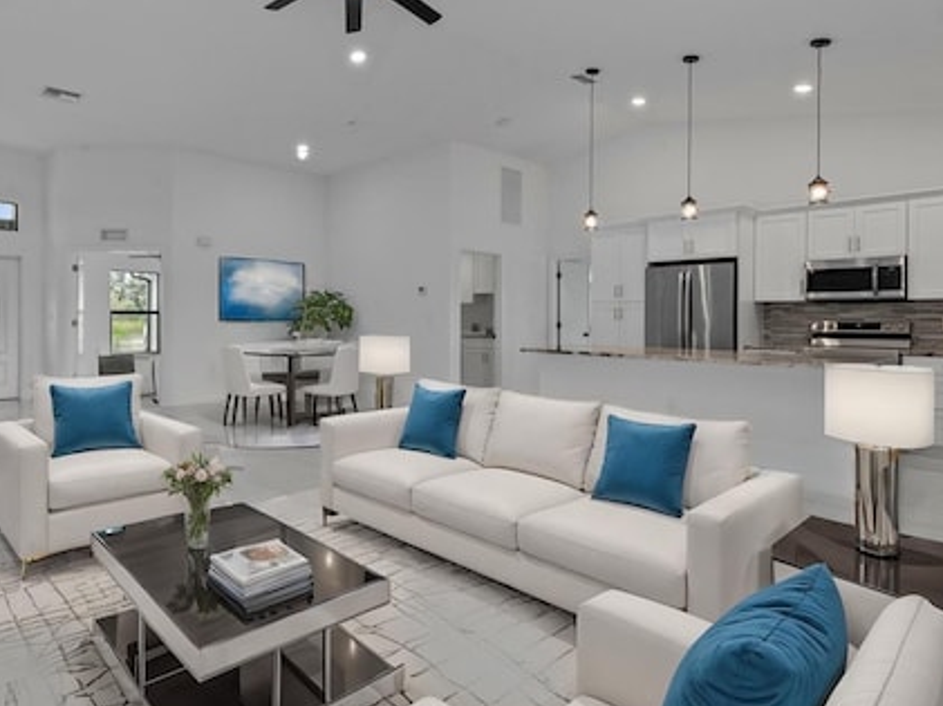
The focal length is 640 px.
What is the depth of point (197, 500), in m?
2.39
